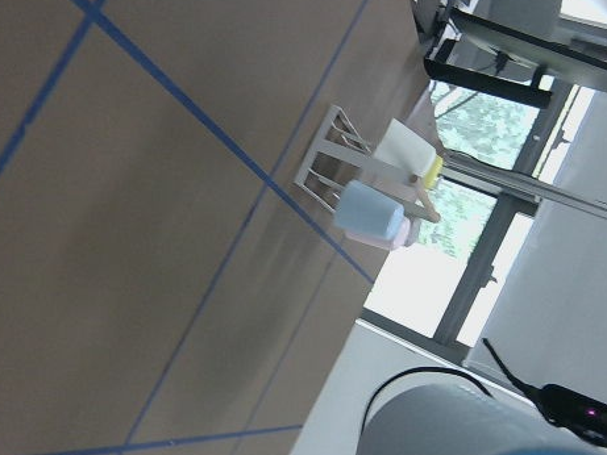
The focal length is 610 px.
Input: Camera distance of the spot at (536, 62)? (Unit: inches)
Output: It's about 49.0 inches away.
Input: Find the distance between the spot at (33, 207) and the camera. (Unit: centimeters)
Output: Approximately 50.3 centimeters.
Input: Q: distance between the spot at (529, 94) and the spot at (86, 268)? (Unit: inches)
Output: That's roughly 41.8 inches.
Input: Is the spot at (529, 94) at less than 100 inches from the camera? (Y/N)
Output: Y
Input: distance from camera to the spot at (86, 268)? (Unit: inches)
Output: I'd estimate 23.1 inches.
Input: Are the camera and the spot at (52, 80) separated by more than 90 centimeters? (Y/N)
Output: N
